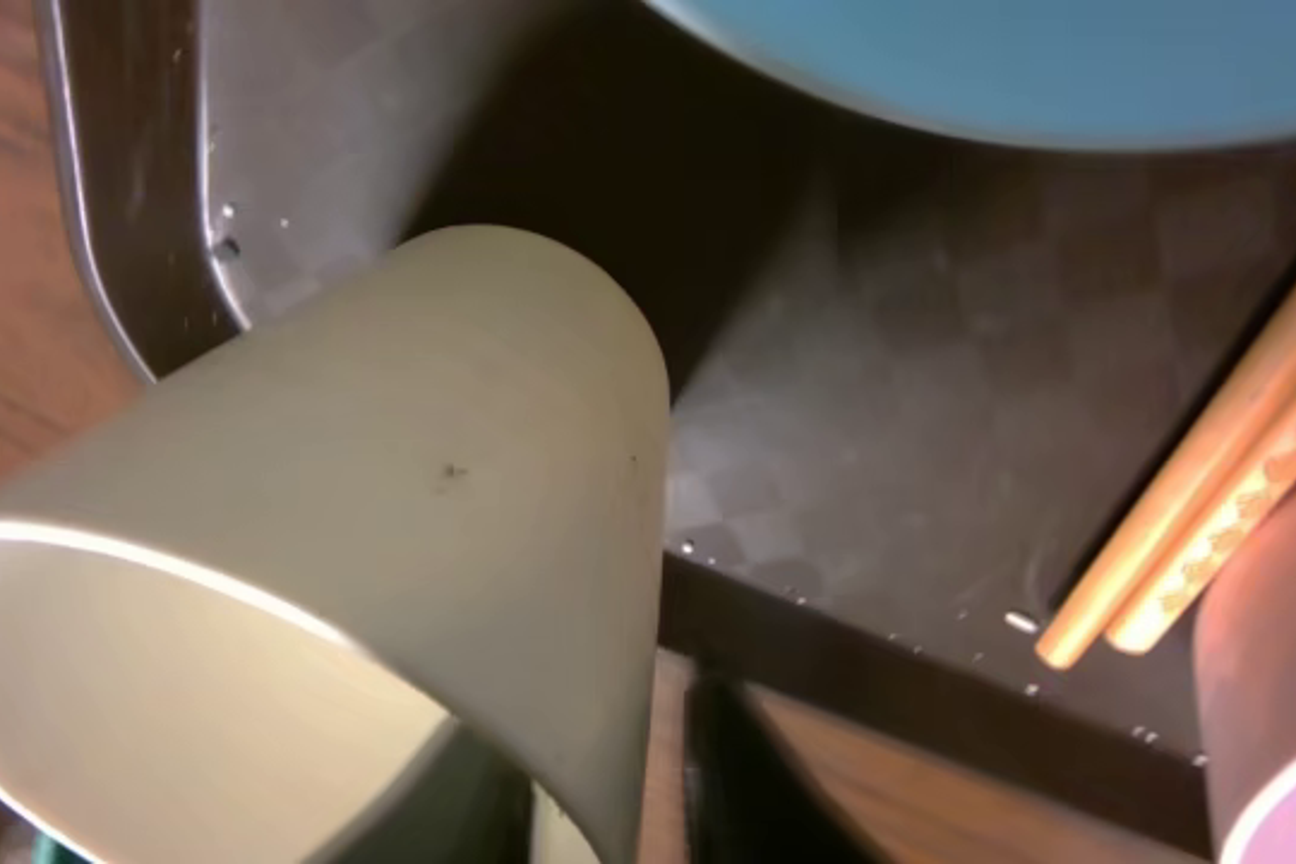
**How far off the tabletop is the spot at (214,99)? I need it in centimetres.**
0.0

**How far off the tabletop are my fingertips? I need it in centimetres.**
5.5

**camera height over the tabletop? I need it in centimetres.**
11.1

